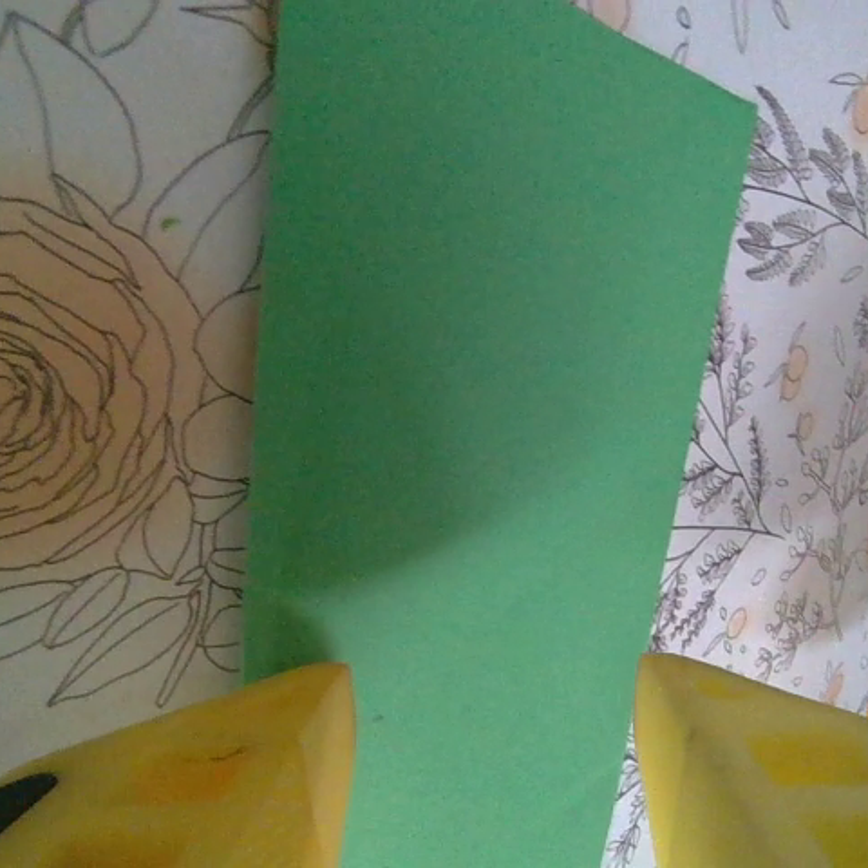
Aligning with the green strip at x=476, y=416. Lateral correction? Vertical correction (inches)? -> left 0.1, up 1.1
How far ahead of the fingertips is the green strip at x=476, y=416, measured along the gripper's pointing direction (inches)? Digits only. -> 1.2
